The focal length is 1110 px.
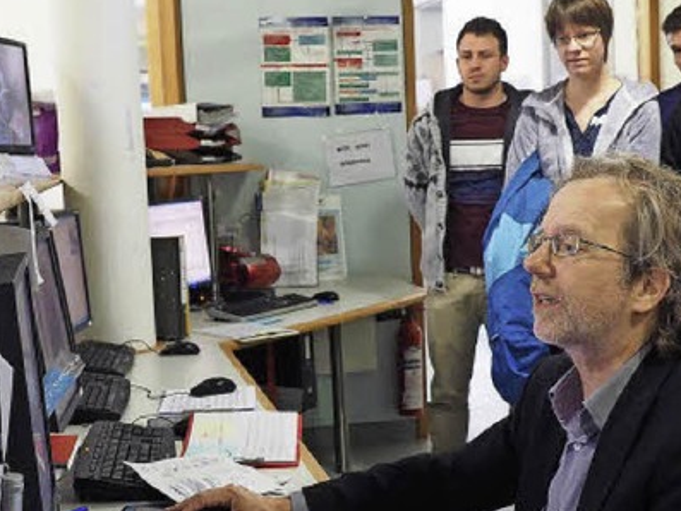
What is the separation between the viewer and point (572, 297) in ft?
5.21

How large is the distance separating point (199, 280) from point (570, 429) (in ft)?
7.91

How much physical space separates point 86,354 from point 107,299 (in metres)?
0.26

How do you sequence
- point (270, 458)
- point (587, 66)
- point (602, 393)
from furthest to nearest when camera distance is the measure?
point (587, 66), point (270, 458), point (602, 393)

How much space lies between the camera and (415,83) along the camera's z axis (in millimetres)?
4651

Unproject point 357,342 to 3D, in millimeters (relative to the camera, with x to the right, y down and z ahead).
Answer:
(68, 345, 4411)

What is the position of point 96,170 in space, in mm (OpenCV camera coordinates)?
(-676, -236, 3055)

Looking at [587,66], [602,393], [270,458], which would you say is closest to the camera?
[602,393]

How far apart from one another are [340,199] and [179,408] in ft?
7.21

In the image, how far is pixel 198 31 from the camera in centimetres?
438

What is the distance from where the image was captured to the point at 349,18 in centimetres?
452

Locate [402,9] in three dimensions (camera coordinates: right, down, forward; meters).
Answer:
(0.26, -1.02, 4.58)

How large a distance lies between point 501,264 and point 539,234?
1646mm

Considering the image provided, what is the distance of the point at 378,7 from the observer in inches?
179

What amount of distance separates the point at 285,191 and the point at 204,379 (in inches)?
66.4

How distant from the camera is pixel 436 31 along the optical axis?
902cm

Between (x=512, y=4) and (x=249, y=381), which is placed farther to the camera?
(x=512, y=4)

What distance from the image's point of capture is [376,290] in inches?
167

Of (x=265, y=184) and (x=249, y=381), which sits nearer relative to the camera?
(x=249, y=381)

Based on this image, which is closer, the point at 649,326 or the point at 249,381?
the point at 649,326

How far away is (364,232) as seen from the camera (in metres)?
4.64

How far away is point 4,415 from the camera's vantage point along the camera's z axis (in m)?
1.09

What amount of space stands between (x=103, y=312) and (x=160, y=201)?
0.85 metres
